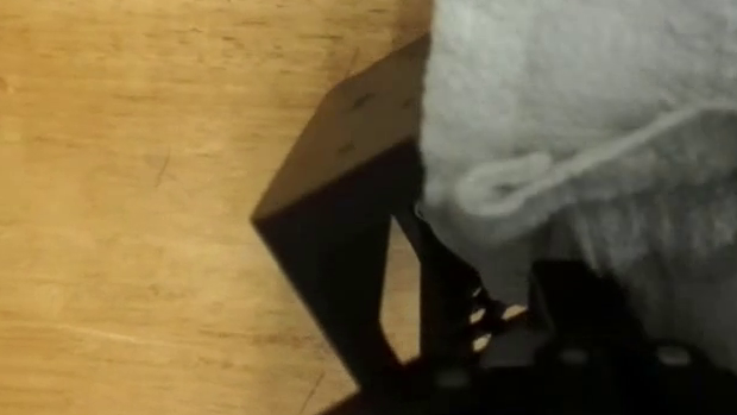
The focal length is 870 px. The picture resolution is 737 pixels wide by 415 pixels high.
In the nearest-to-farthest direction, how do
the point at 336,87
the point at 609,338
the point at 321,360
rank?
the point at 609,338 → the point at 336,87 → the point at 321,360

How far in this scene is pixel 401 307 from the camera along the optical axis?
289mm

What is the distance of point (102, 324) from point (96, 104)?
0.245 ft

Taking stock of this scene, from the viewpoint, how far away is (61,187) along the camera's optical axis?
0.284m

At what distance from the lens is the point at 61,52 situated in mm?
271

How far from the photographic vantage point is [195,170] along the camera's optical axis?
279 millimetres

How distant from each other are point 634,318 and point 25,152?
0.210 metres

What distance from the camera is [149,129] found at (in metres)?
0.276

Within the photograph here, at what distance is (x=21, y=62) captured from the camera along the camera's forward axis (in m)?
0.273

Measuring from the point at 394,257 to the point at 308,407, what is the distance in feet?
0.206

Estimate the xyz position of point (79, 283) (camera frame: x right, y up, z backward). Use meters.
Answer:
(-0.095, -0.025, -0.294)

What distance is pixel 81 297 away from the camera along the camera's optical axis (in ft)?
0.968

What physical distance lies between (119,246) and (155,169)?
3.0 cm

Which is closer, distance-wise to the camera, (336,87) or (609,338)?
(609,338)

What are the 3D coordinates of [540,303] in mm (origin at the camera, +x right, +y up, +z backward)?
(30, -17, -151)

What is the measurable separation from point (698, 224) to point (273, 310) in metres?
0.177

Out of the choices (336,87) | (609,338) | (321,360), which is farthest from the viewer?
(321,360)

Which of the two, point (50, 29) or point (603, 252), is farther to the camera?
point (50, 29)

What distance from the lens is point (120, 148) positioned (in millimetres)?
279

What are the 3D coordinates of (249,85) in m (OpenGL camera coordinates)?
(-0.036, 0.038, -0.270)

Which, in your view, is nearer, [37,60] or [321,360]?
[37,60]

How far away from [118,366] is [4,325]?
1.57 inches

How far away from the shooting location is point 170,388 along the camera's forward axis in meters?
0.303
